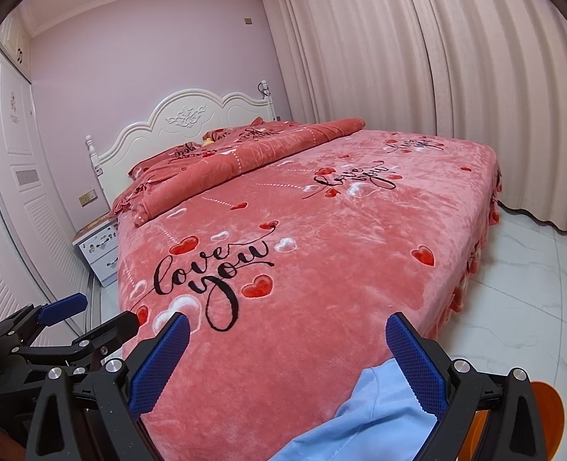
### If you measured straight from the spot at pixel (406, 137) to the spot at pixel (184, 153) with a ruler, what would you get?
Somewhere around 1.71 m.

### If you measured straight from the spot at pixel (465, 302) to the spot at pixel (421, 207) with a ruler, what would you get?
Somewhere around 0.63 m.

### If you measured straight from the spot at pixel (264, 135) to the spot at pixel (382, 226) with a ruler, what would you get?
Somewhere around 1.44 m.

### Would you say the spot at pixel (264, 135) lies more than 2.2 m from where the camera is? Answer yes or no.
No

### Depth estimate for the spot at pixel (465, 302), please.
Roughly 0.77 m.

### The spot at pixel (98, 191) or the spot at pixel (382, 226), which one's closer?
It's the spot at pixel (382, 226).

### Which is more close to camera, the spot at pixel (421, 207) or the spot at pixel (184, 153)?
The spot at pixel (421, 207), I think.

